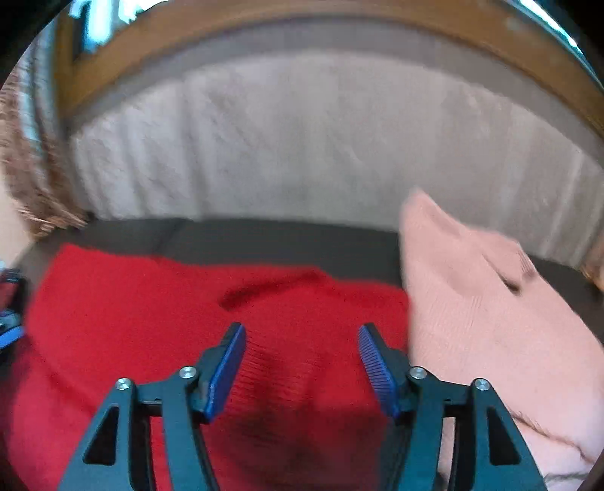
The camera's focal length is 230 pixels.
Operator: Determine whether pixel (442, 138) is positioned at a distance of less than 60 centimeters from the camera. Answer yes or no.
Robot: Yes
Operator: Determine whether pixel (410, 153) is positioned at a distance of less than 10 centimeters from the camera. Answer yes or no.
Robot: No
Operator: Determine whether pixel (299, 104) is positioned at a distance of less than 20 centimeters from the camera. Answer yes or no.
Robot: No
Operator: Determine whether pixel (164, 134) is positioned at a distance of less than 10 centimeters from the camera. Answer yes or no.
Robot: No
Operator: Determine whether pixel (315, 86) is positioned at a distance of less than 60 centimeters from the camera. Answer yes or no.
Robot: Yes
